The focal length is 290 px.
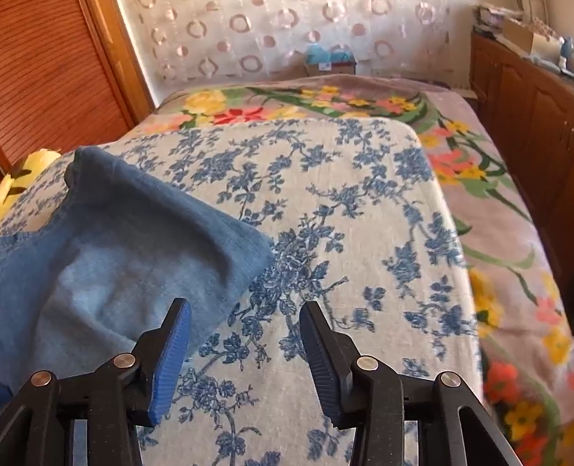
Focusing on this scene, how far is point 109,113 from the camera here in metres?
1.07

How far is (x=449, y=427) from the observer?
5.1 cm

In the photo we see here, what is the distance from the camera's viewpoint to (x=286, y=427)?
0.14 m

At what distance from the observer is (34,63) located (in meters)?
0.61

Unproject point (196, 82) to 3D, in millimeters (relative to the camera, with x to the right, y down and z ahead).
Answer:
(-658, -1165, 1947)

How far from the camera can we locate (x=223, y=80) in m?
1.92

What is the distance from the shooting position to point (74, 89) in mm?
843

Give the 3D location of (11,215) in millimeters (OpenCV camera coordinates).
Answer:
(-494, -32, 349)

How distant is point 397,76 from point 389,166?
1826mm

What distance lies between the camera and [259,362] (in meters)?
0.17

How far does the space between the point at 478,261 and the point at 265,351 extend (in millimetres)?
498

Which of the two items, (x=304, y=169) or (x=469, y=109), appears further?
(x=469, y=109)

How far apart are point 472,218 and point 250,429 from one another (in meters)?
0.64

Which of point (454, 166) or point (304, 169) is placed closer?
point (304, 169)

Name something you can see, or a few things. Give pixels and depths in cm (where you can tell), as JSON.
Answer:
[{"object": "yellow plush toy", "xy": [12, 192], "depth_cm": 55.6}, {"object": "pants", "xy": [120, 268]}]

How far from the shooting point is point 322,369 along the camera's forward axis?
0.08 meters

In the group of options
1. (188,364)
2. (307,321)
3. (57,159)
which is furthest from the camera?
(57,159)

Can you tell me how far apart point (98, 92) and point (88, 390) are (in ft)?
4.49
